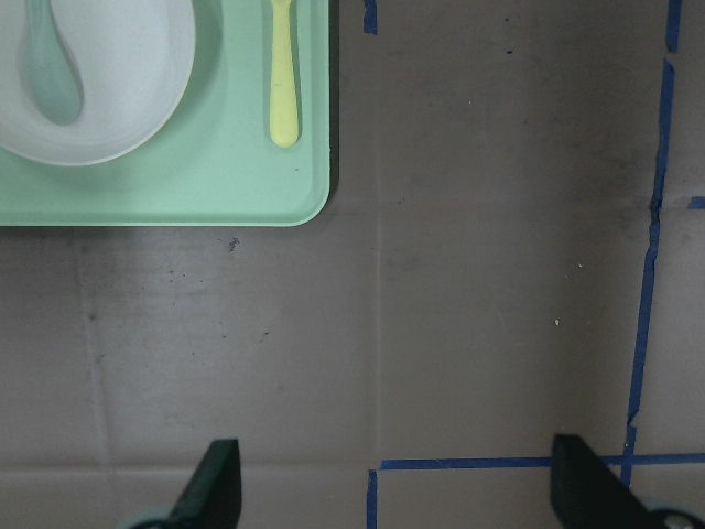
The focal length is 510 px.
Is the gripper more to the left than the spoon at pixel (x=55, y=87) is?
A) No
B) Yes
=> A)
To grab the plate at pixel (x=130, y=49), do I steer left or right?
A) right
B) left
=> B)
Using the camera on my hand, how far up or down is the spoon at pixel (x=55, y=87) from where I point?
A) 17.1 centimetres down
B) 17.1 centimetres up
=> B)
